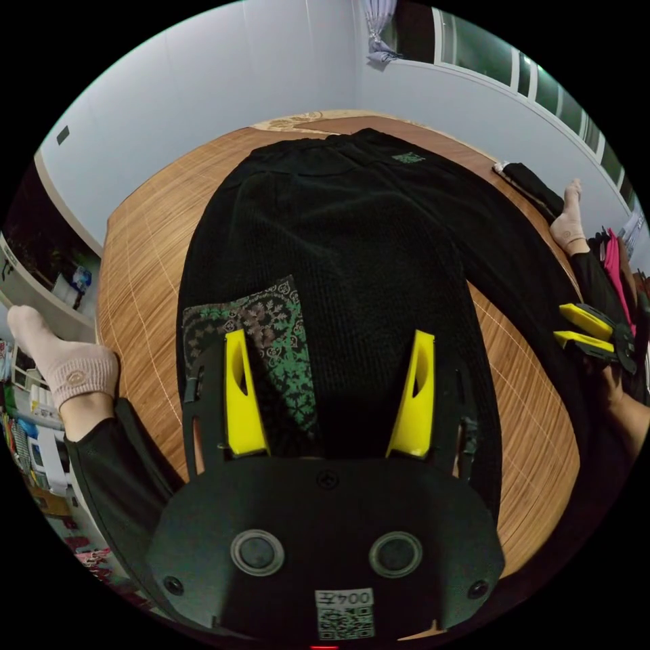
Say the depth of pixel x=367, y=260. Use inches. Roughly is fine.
10
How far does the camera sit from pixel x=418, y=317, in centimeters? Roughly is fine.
21
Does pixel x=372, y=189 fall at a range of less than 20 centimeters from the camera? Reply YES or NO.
NO
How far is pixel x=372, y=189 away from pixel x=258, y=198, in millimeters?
213
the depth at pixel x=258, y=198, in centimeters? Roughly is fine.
29
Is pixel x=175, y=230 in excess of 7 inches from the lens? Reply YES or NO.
YES
